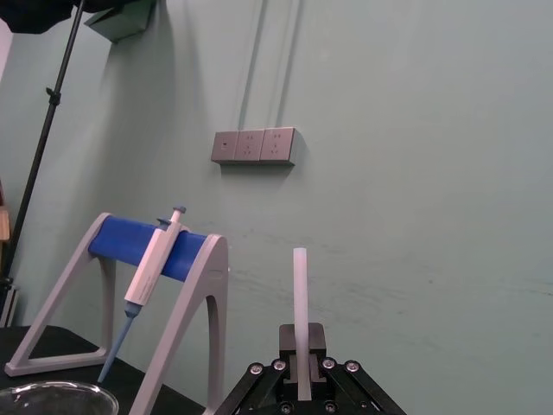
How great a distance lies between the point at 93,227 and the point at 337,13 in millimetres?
776

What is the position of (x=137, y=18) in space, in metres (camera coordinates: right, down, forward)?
(-0.559, -0.766, 1.327)

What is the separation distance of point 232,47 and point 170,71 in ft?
0.96

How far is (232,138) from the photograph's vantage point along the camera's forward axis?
945 mm

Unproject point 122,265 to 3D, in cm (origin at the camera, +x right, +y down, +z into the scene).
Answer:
(-53.4, 17.9, 114.8)

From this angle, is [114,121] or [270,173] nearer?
[270,173]

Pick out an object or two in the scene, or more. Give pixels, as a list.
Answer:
- stirring rod [299,303]

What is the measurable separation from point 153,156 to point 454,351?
104.4 centimetres

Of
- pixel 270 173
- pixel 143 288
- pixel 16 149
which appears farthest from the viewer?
pixel 16 149

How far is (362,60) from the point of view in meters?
0.81

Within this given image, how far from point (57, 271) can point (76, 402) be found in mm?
1329

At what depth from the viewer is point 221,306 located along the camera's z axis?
47.1 centimetres

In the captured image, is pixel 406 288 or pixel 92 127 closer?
pixel 406 288

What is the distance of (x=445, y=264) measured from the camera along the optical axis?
64.0 centimetres

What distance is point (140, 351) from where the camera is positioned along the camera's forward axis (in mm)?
1026

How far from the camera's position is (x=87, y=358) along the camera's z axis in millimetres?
602

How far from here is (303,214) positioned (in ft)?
2.69

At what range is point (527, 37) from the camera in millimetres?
637
